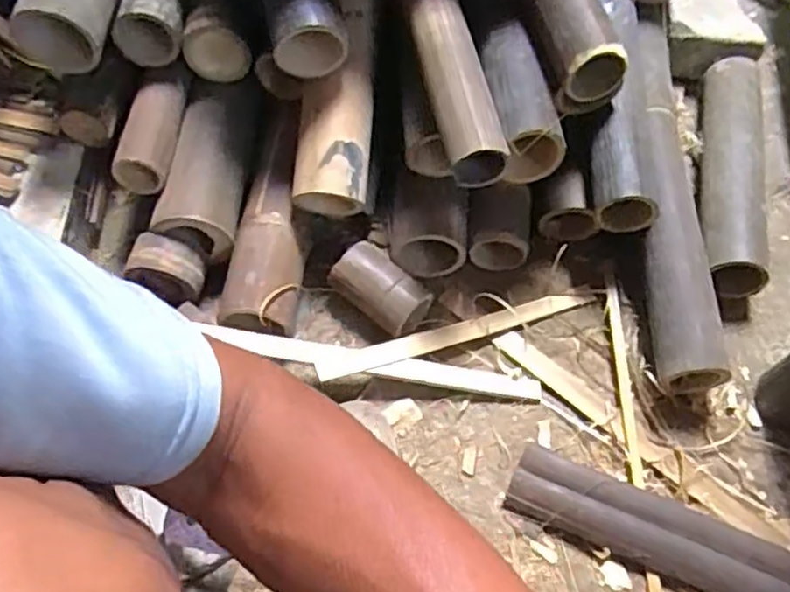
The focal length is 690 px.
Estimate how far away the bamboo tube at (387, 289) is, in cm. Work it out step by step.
Edge pixels: (342, 255), (421, 323)
True span ≈ 10.5 cm
Apparent span = √((421 − 342)² + (323 − 255)²) = 104 px
Depth = focal length × true span ÷ apparent span = 690 × 10.5 ÷ 104 = 69.7 cm
